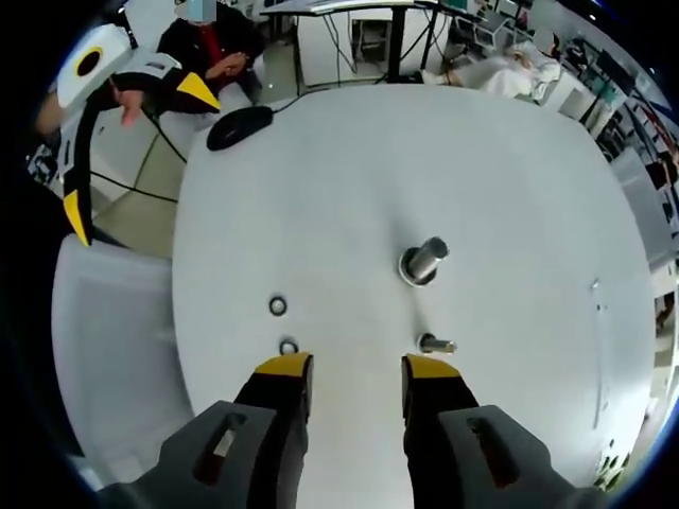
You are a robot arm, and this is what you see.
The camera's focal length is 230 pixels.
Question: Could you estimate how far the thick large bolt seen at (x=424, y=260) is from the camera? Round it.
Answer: 15 cm

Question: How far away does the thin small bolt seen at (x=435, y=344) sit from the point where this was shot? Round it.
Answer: 15 cm

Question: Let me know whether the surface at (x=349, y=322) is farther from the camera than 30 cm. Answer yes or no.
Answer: no

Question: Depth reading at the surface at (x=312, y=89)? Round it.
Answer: 134 cm

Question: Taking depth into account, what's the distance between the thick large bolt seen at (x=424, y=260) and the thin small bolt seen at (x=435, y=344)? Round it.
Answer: 6 cm

